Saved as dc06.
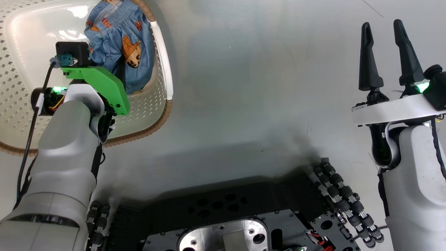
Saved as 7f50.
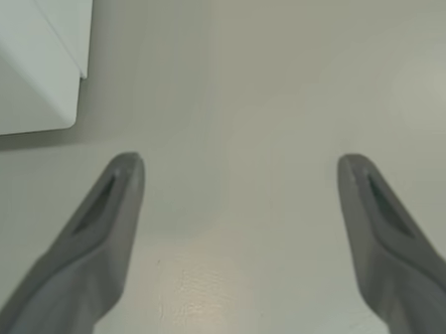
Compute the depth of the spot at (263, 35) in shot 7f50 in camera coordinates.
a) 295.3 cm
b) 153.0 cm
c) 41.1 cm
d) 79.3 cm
c
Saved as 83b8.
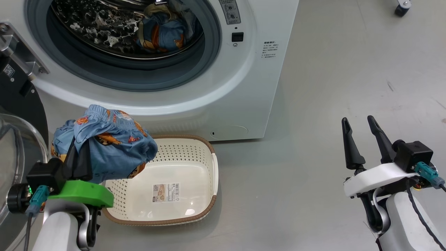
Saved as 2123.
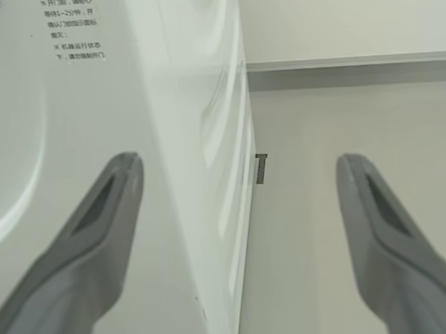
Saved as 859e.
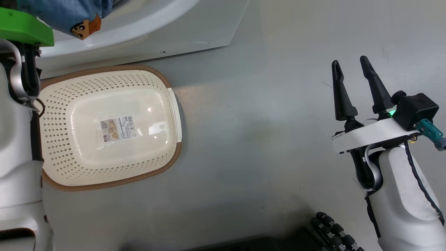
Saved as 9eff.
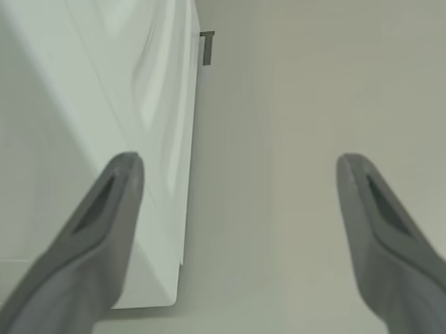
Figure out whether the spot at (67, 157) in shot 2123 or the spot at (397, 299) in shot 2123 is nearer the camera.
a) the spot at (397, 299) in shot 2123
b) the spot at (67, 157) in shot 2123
a
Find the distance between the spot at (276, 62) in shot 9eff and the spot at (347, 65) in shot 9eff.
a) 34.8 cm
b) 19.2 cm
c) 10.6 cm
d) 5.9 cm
c
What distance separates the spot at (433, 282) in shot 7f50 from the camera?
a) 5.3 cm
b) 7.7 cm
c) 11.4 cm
b
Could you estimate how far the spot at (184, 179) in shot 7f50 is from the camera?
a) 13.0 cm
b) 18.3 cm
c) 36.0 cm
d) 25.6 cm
c
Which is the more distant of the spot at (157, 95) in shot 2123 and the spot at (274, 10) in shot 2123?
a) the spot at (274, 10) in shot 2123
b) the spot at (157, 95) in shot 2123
a
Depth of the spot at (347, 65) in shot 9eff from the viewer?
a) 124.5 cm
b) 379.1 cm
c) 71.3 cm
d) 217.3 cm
c
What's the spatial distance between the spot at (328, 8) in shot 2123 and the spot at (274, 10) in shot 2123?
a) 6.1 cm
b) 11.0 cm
b
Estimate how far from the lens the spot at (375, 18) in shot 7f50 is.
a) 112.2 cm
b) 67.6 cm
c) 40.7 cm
c
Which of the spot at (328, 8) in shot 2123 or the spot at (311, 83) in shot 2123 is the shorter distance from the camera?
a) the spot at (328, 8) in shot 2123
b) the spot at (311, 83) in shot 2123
a
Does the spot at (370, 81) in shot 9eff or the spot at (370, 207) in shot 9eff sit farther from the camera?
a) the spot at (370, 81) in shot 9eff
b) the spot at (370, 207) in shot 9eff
a
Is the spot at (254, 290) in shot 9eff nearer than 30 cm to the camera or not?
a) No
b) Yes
a
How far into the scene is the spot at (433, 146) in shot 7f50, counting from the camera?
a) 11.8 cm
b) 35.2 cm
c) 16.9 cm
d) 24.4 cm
b
